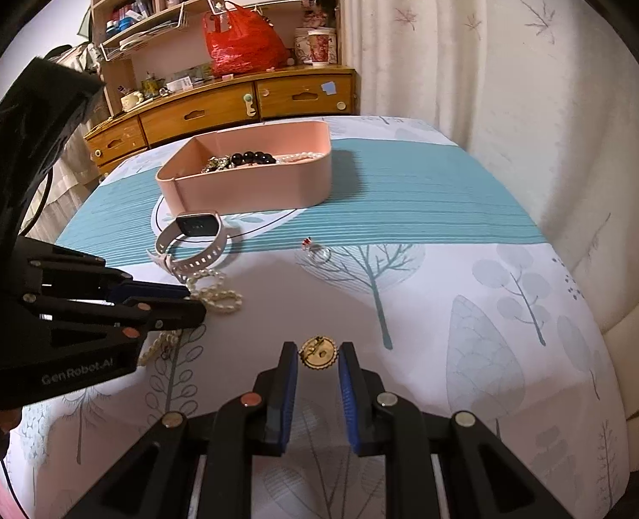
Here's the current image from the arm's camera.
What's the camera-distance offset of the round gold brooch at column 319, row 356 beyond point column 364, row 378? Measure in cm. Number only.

3

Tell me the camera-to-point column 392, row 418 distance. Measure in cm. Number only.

6

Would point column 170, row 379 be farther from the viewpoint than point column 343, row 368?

Yes

